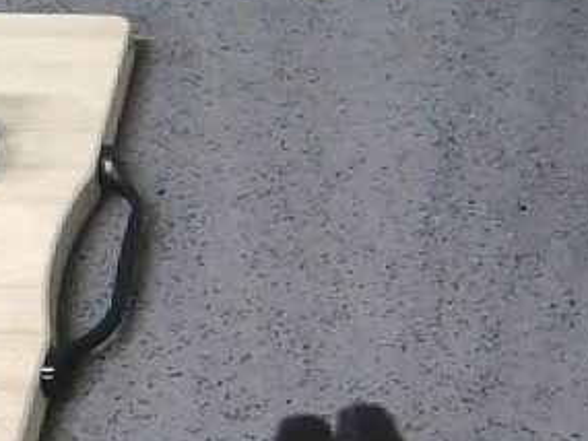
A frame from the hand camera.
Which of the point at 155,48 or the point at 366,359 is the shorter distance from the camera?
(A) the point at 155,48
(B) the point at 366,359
B
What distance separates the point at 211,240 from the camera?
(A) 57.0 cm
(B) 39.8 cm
B
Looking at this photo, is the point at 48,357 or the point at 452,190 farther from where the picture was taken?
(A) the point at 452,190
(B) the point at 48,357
A
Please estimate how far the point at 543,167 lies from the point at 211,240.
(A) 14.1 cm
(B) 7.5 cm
A
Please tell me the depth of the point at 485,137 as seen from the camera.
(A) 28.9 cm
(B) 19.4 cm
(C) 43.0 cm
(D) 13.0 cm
C
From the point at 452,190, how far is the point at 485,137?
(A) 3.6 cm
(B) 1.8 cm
A
